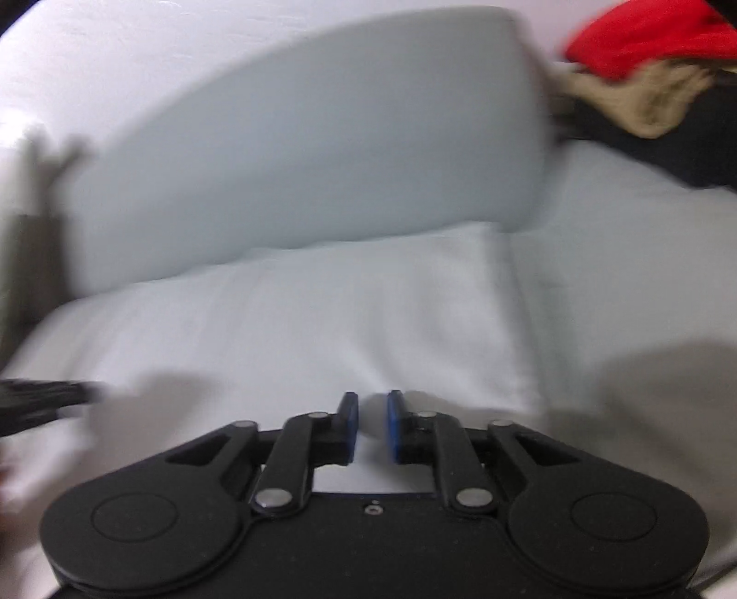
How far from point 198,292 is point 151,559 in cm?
32.8

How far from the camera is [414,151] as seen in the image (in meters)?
0.30

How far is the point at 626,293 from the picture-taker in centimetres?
15.4

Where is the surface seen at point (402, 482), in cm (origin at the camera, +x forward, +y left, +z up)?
(12.7, -1.1, -6.2)

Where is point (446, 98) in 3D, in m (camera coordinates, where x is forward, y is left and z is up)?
(0.277, -0.069, 0.218)

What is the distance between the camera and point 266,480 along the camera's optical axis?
0.205ft

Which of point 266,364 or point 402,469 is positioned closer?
point 402,469

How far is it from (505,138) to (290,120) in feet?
0.72

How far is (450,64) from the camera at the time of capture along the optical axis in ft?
0.86

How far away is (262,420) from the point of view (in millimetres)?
176

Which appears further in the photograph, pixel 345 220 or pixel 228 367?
pixel 345 220

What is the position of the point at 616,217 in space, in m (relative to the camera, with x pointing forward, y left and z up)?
(0.186, -0.165, 0.073)

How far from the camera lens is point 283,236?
0.36 meters

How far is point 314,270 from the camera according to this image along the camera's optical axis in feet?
0.96

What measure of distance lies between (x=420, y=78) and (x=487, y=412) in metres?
0.31

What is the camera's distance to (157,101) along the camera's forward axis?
0.43 metres

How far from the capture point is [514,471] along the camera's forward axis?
0.07 m

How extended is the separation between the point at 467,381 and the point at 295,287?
0.17 meters

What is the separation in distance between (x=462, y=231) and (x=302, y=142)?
0.624ft

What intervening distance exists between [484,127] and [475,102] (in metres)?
0.03

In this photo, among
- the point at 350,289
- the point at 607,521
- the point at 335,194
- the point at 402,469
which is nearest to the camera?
the point at 607,521

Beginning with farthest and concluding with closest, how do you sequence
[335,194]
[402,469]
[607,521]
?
[335,194], [402,469], [607,521]

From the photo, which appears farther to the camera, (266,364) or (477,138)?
(477,138)
